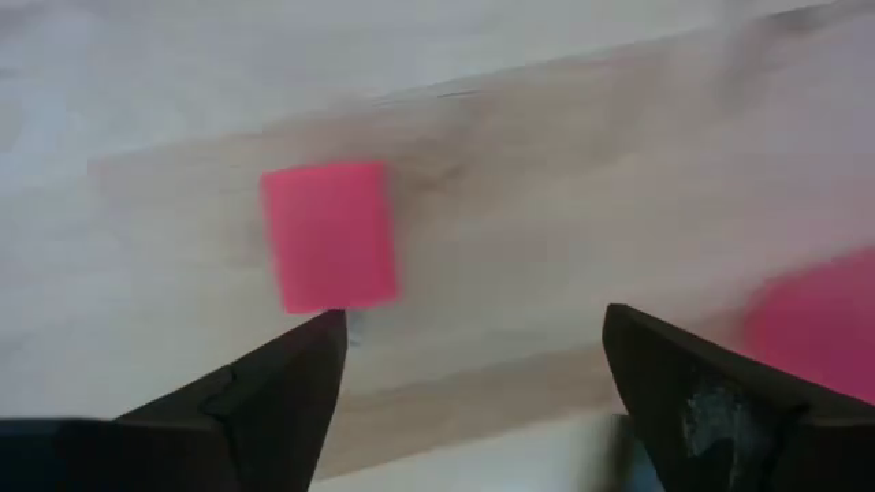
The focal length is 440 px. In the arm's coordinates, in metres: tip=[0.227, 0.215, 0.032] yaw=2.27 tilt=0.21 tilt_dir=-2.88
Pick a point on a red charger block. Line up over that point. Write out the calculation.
Red charger block: pixel (311, 198)
Spot straight below the gripper: (460, 287)
Offset right in the image ≈ -0.042 m
Offset up in the image ≈ 0.032 m
Image right, in the arm's axes = (cos(yaw), sin(yaw)) = (cos(2.27), sin(2.27)) = (-0.644, 0.765)
Image up, in the arm's axes = (-sin(yaw), cos(yaw)) = (-0.765, -0.644)
Move = offset right × image right + offset up × image up = -0.042 × (-0.644, 0.765) + 0.032 × (-0.765, -0.644) = (0.003, -0.053) m
Goal = tip + move = (0.227, 0.215) + (0.003, -0.053) = (0.230, 0.162) m
Distance to move = √(0.003² + (-0.053)²) = 0.053 m
Lined up before the move (within 0.02 m)? 0.053 ≥ 0.02, so no
